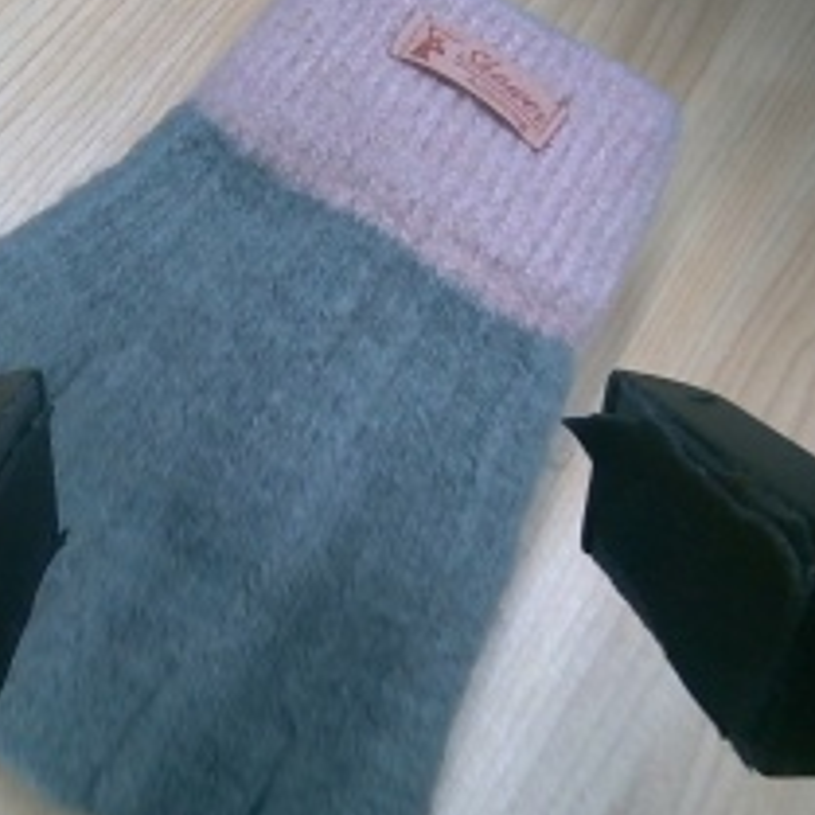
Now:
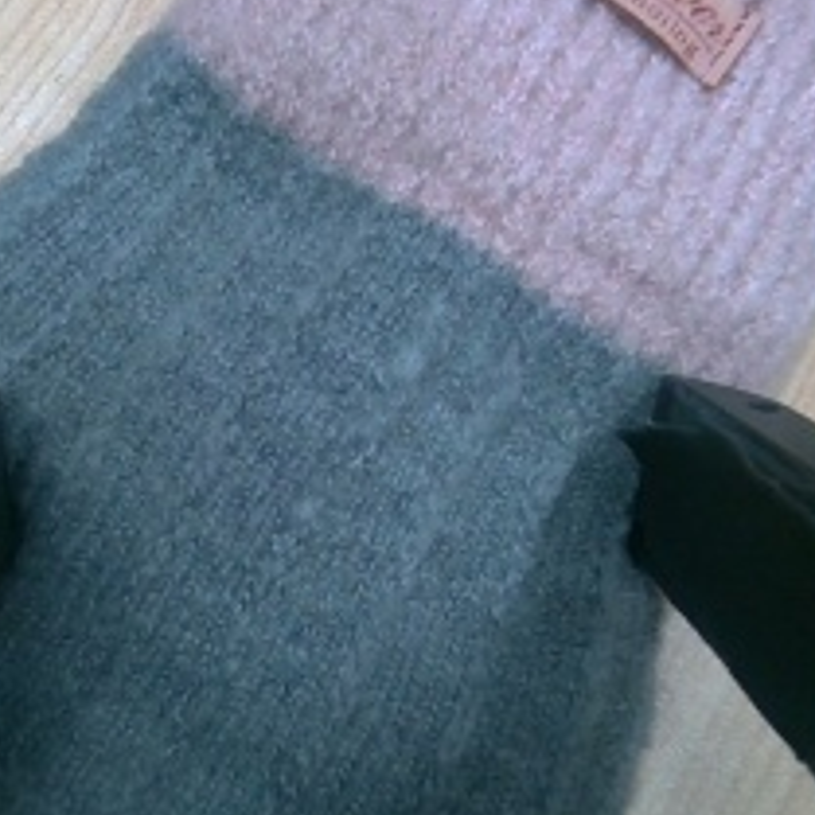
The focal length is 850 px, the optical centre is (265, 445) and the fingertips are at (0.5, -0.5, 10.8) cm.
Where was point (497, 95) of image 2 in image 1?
[403, 146]
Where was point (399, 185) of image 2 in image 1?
[341, 198]
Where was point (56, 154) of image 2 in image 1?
[114, 175]
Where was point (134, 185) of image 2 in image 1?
[166, 197]
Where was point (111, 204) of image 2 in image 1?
[150, 208]
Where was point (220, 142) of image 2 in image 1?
[225, 172]
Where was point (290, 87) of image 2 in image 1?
[272, 138]
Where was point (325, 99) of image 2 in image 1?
[294, 145]
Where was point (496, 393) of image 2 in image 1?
[403, 333]
